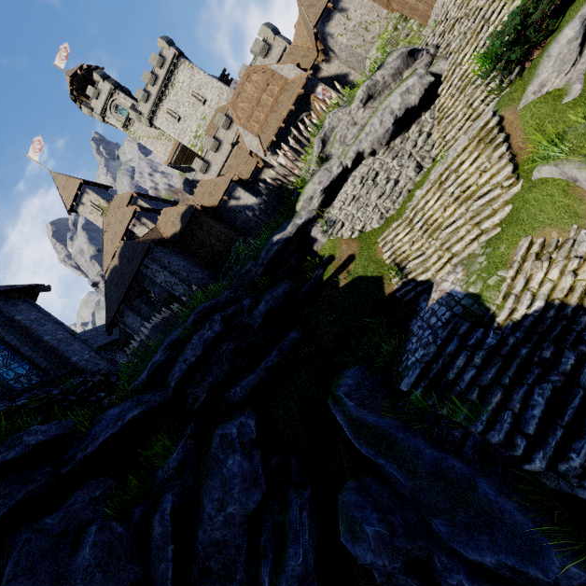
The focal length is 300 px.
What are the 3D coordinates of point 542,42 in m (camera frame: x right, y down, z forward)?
(6.42, -6.45, 7.66)

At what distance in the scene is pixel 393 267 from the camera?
11.0 m

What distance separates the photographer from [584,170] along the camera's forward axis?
593cm

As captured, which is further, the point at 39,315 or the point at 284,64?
the point at 284,64

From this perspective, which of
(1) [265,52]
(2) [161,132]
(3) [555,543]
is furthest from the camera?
(2) [161,132]

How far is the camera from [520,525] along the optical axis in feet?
15.1

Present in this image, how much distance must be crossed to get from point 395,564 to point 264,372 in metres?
6.60

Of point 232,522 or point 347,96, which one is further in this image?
point 347,96

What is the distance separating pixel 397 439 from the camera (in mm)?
6278

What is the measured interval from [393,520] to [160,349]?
8.70 metres

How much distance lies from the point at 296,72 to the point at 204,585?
26.9 meters

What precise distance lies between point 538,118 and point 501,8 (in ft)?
16.0

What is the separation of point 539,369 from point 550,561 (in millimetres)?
2950

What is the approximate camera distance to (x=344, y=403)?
24.1 ft

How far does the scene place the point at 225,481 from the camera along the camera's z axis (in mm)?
7929

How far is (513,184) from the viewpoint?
7.58 meters

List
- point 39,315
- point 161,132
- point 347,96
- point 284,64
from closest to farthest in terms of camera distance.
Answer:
point 39,315, point 347,96, point 284,64, point 161,132

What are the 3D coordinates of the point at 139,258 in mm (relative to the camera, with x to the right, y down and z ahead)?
(-9806, -2238, 19014)

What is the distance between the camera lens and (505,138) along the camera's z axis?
8.01 metres

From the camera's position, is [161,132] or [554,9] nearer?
[554,9]

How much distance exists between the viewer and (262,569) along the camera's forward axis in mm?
7173

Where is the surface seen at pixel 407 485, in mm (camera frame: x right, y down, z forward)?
(2215, 3737, 5825)

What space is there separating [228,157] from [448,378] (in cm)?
3819
